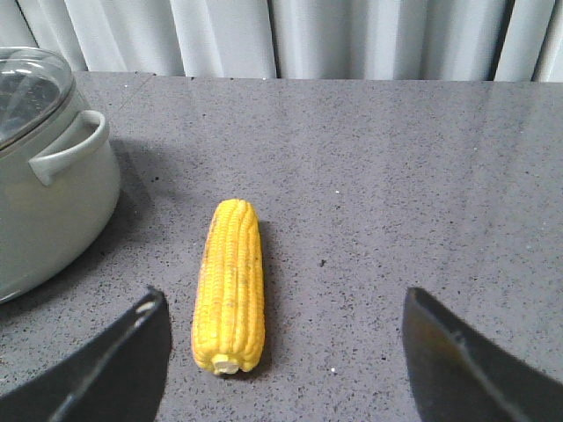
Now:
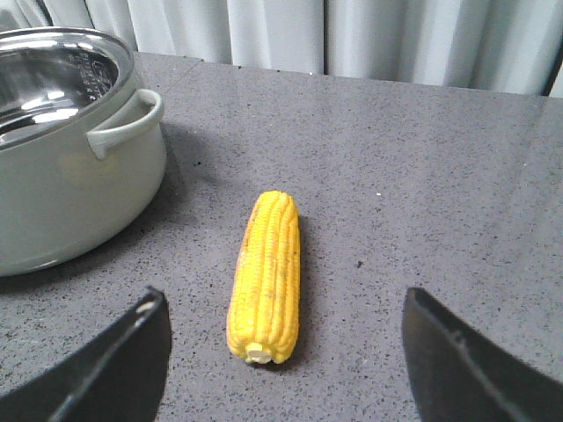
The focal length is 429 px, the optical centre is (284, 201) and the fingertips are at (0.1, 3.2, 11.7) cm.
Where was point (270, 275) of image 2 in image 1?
[231, 284]
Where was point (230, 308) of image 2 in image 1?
[194, 322]
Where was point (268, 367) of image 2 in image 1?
[238, 377]
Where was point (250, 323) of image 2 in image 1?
[213, 335]
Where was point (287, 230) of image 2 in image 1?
[246, 237]
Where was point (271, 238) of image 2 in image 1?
[230, 247]
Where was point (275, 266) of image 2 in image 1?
[236, 275]
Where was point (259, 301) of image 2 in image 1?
[221, 312]
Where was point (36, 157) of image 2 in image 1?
out of view
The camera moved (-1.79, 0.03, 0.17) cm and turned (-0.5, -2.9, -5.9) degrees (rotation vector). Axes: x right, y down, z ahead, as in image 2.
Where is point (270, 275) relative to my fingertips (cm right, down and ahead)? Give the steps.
In image 1: (231, 284)
Lens distortion: small
Without the rotation = (231, 284) rotated by (0.5, 2.9, 5.9) degrees = (245, 275)
Shift in x = 245 − 270 = -25 px
Pixels from centre = 245 − 284 = -39 px
Depth = (focal length × move right − pixels from centre × move ahead) ÷ shift = (429 × (-1.79) − (-39) × 0.17) ÷ (-25) = (-767.91 − (-6.63)) ÷ (-25) = -761.28 ÷ (-25) = 30.5 cm
Right of the camera = (x − centre x) × depth ÷ focal length = (270 − 284) × 30.5 ÷ 429 = -1.0 cm
Down from the camera = (y − centre y) × depth ÷ focal length = (275 − 201) × 30.5 ÷ 429 = 5.3 cm
Offset = (right, down, depth) − fingertips = (-1.0, 5.3, 30.5) − (0.1, 3.2, 11.7) = (-1.1, 2.1, 18.8) cm
Between the fingers? no
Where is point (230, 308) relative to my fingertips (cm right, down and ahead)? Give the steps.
In image 1: (194, 322)
Lens distortion: small
Without the rotation = (194, 322) rotated by (0.5, 2.9, 5.9) degrees = (205, 308)
Shift in x = 205 − 230 = -25 px
Pixels from centre = 205 − 284 = -79 px
Depth = (focal length × move right − pixels from centre × move ahead) ÷ shift = (429 × (-1.79) − (-79) × 0.17) ÷ (-25) = (-767.91 − (-13.43)) ÷ (-25) = -754.48 ÷ (-25) = 30.2 cm
Right of the camera = (x − centre x) × depth ÷ focal length = (230 − 284) × 30.2 ÷ 429 = -3.8 cm
Down from the camera = (y − centre y) × depth ÷ focal length = (308 − 201) × 30.2 ÷ 429 = 7.5 cm
Offset = (right, down, depth) − fingertips = (-3.8, 7.5, 30.2) − (0.1, 3.2, 11.7) = (-3.9, 4.3, 18.5) cm
Between the fingers? no
